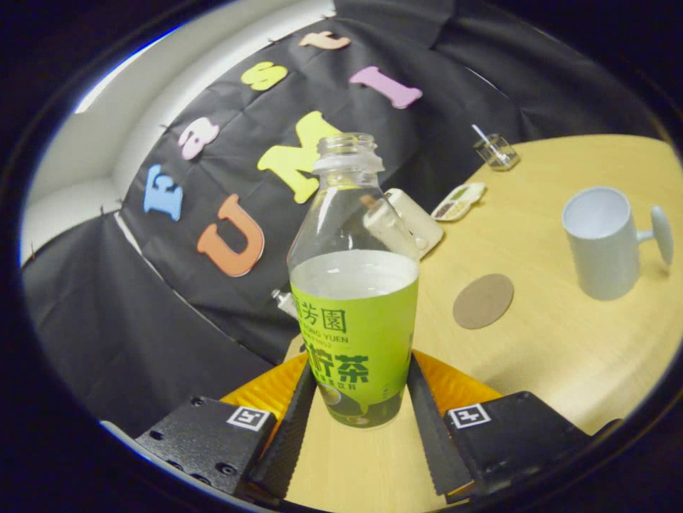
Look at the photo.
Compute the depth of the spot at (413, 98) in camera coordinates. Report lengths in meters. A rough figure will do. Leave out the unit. 0.66
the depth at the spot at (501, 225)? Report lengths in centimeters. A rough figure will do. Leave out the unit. 37
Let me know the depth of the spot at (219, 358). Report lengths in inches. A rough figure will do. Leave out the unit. 28
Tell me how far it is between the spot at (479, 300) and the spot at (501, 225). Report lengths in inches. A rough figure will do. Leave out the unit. 8
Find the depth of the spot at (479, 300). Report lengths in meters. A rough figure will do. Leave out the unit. 0.28
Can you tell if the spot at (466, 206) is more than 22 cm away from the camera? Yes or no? Yes.
